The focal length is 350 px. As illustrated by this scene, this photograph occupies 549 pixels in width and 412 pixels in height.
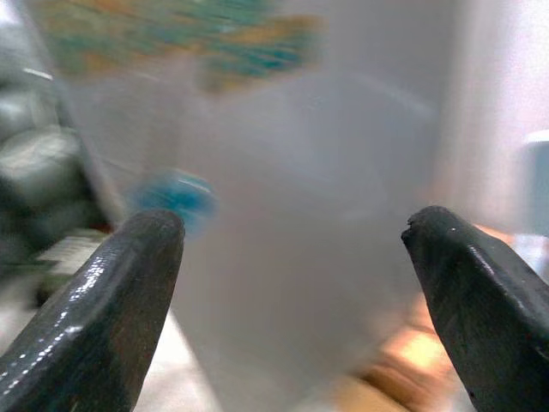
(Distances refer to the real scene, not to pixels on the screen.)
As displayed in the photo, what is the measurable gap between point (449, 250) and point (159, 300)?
0.068m

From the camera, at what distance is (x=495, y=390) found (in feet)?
0.217

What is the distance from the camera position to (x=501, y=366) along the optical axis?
63mm

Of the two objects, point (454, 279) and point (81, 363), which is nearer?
point (81, 363)

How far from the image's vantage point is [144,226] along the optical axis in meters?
0.081

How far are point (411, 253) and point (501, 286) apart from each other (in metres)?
0.036

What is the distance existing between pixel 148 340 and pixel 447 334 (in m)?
0.068

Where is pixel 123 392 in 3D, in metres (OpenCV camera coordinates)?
(-0.029, 0.038, 0.068)

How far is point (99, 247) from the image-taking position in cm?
7.3

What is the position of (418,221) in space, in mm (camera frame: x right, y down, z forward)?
(40, 5, 94)

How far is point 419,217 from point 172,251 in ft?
0.219

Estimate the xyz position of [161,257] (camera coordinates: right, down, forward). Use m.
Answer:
(-0.026, 0.013, 0.081)

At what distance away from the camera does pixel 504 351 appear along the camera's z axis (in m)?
0.062

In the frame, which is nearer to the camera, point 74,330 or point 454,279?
point 74,330

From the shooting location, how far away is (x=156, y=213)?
91mm

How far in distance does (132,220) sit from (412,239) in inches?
2.95

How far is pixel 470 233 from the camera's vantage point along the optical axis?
0.076m

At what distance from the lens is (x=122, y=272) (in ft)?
0.215

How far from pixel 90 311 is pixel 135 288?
0.034 ft

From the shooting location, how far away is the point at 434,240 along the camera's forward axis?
0.085m
